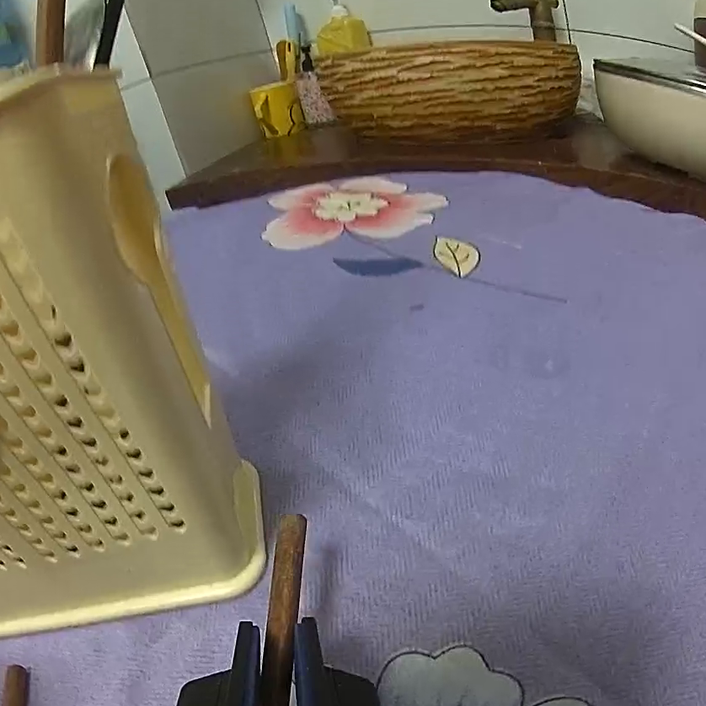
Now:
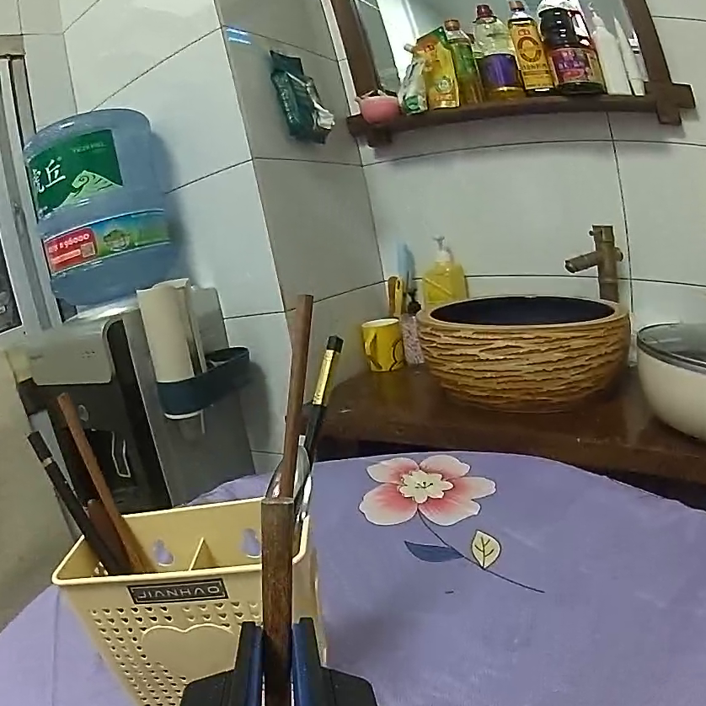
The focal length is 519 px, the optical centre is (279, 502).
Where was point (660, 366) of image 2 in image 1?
[634, 85]
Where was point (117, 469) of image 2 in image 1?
out of view
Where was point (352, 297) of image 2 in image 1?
[234, 65]
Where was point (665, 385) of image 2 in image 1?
[641, 107]
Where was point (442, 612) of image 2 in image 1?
[412, 335]
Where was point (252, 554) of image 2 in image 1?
[31, 230]
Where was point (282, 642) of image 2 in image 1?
on the gripper
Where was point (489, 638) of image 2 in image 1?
[501, 362]
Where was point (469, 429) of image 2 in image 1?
[396, 160]
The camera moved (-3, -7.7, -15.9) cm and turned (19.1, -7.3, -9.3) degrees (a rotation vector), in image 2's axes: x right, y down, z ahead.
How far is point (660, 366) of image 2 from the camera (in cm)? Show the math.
In image 1: (634, 85)
Lens distortion: too large to triangulate
Depth ≈ 53.4 cm
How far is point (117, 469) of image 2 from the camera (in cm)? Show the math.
In image 1: out of view, so can't triangulate
Depth ≈ 100.8 cm
